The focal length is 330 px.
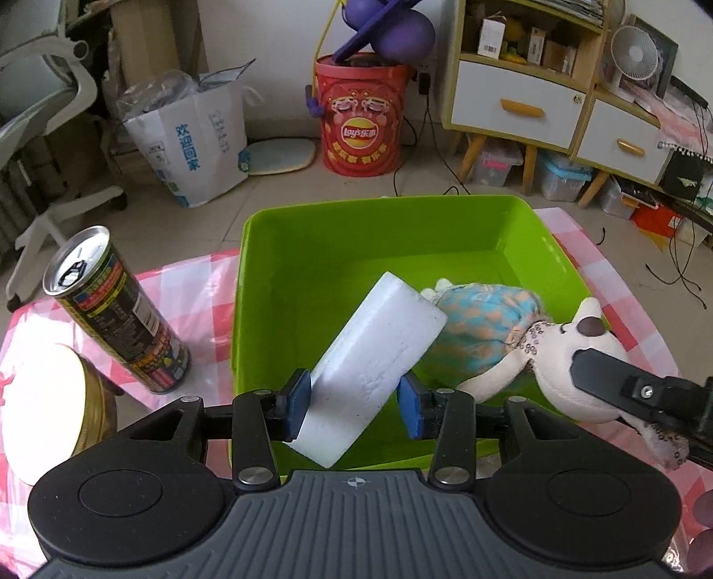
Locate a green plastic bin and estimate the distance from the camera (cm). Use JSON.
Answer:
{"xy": [285, 250], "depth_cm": 27.4}

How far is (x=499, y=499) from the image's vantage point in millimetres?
50

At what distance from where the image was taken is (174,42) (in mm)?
768

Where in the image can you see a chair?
(73, 102)

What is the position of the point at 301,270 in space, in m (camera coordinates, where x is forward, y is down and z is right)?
(0.287, -0.027, -0.047)

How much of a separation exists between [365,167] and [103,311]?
87.1 cm

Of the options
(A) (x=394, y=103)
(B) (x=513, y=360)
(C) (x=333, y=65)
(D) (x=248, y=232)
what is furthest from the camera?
(A) (x=394, y=103)

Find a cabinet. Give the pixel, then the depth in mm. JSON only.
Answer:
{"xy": [535, 89], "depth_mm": 614}

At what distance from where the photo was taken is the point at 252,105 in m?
0.881

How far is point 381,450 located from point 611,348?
14.8 centimetres

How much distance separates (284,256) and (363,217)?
0.074 meters

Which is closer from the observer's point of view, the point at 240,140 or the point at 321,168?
the point at 240,140

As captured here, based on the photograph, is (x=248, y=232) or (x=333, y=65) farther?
(x=333, y=65)

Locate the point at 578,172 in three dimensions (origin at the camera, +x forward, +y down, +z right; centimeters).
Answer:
(80.9, -40.1, 69.2)

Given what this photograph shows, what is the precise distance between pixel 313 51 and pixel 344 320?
987 mm

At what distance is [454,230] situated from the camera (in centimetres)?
29.0

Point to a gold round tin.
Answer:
(49, 401)

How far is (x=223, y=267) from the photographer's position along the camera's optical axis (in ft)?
0.976

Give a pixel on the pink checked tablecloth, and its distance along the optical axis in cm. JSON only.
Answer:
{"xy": [192, 312], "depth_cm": 26.7}

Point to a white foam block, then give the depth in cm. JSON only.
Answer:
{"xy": [379, 356], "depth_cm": 12.7}

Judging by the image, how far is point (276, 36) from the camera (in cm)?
78.7

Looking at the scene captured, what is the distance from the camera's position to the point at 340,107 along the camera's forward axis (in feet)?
2.545

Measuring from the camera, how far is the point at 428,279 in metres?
0.291
